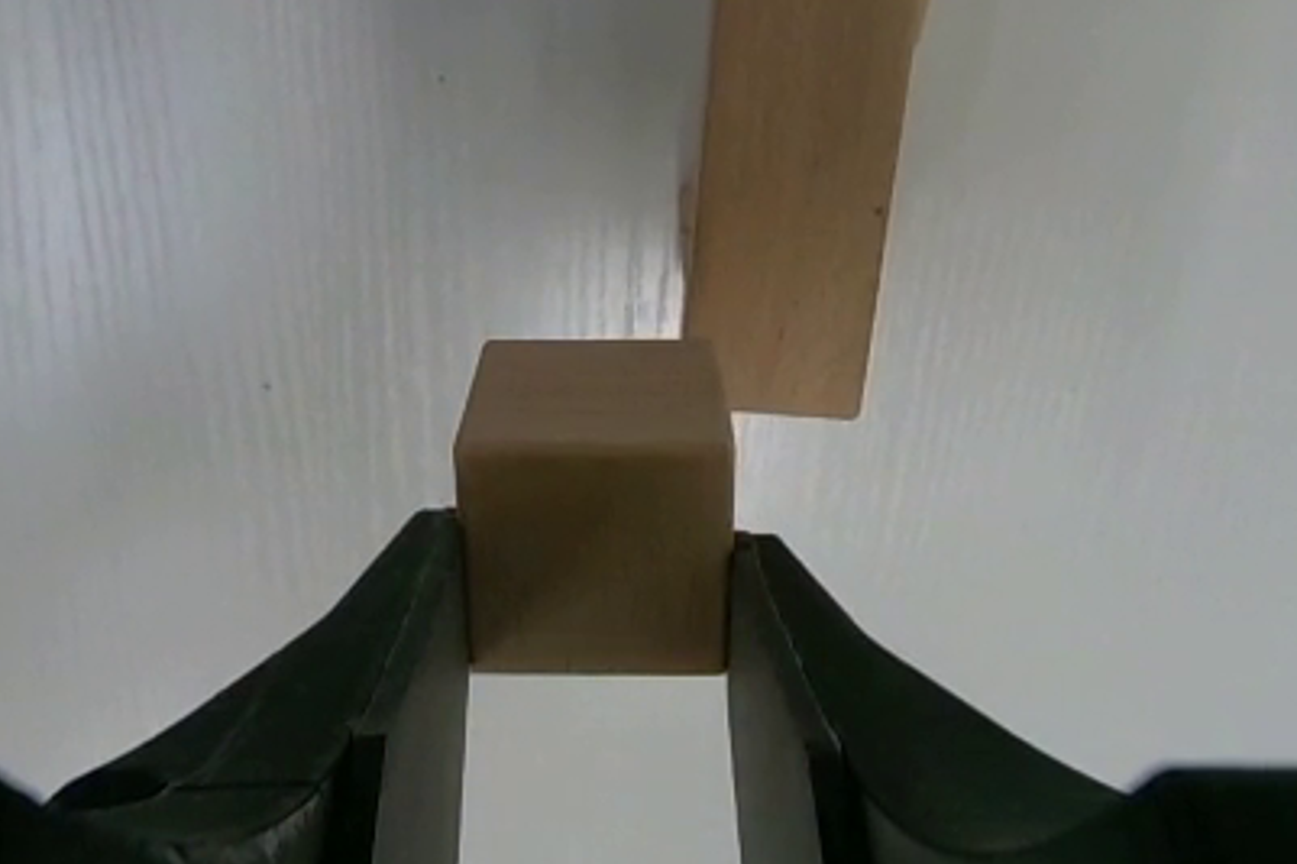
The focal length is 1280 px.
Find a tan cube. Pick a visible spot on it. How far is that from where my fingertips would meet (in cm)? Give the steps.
Where the fingertips would meet: at (594, 566), depth: about 14.9 cm
Tan cube: at (590, 461), depth: about 13.3 cm
Ahead = object depth - fingertip depth = 13.3 - 14.9 = -1.6 cm
Right of the fingertips: about 0.0 cm
Down from the fingertips: about -1.3 cm
Total distance = sqrt(ahead^2 + right^2 + down^2) = sqrt((-1.6)^2 + 0.0^2 + (-1.3)^2) = 2.1 cm
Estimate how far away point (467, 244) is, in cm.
24.4
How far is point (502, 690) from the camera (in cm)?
28.2
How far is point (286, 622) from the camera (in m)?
0.277
